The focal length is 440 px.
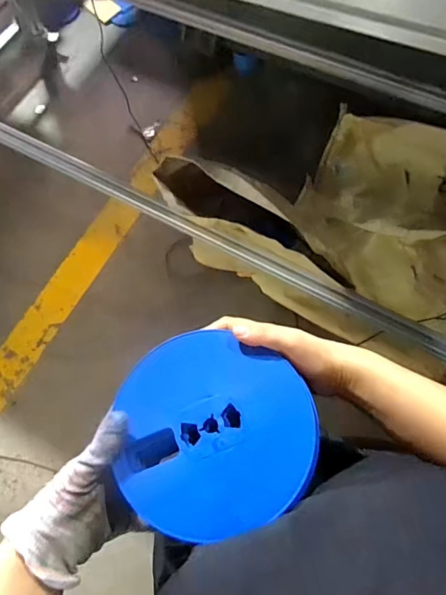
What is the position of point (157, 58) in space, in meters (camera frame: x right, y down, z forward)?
(-0.291, -1.064, 1.977)

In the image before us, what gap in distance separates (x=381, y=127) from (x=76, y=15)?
141.6cm

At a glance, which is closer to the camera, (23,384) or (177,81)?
(23,384)

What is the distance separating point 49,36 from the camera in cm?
190.7

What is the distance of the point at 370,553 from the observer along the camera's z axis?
0.843ft

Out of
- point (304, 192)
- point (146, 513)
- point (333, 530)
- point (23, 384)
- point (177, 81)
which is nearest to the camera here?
point (333, 530)

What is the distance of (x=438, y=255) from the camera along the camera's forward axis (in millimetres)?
1557

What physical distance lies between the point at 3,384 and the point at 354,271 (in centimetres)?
124.8

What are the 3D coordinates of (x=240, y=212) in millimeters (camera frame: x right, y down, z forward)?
(56, -267, 1399)

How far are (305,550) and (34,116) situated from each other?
2.01 m

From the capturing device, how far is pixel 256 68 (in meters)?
1.80

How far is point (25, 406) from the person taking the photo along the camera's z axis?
4.784 ft

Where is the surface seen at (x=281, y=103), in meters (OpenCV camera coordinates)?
(0.239, -0.797, 1.830)

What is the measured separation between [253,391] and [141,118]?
1649 millimetres

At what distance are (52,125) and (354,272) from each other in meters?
1.37

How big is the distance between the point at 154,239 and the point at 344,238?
2.220ft

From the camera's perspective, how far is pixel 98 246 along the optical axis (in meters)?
1.62

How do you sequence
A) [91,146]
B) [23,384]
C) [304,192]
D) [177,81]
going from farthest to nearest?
[177,81]
[91,146]
[304,192]
[23,384]

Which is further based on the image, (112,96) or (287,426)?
(112,96)

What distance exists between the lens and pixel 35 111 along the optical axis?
6.103 feet

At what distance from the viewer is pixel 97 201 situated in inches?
70.52

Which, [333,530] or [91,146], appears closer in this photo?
[333,530]

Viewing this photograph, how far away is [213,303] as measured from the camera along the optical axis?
1.53 meters
